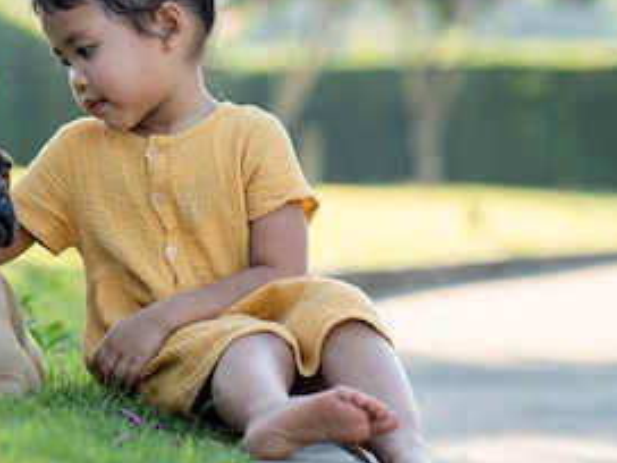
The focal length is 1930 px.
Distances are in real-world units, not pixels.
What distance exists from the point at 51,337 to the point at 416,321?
18.2 feet

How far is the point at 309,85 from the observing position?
32.9 m

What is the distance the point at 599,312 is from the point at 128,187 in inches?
323

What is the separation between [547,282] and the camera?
1523cm

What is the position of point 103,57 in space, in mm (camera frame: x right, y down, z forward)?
(-515, -435, 4813)

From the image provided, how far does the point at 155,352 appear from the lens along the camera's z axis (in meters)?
4.80

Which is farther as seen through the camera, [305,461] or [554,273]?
[554,273]

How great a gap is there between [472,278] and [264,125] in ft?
33.2

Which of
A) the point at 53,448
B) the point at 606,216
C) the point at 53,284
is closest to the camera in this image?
the point at 53,448

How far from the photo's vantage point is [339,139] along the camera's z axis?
34.8m

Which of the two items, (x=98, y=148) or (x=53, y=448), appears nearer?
(x=53, y=448)

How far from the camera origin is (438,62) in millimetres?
33333

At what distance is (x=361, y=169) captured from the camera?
114ft

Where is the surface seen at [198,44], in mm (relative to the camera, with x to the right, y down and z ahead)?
(-286, -486, 4996)

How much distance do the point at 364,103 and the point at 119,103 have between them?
98.1 feet

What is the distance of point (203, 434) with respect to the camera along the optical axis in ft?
14.9

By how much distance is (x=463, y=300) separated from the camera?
1337cm

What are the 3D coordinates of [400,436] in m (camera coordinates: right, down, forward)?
(0.21, 0.47, 4.44)

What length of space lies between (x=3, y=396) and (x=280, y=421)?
78 centimetres

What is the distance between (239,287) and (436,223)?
13680 millimetres

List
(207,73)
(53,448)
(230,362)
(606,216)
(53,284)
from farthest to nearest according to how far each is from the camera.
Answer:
(606,216) > (53,284) > (207,73) > (230,362) > (53,448)

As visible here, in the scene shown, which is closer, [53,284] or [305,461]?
[305,461]

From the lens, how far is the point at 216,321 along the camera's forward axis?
475 centimetres
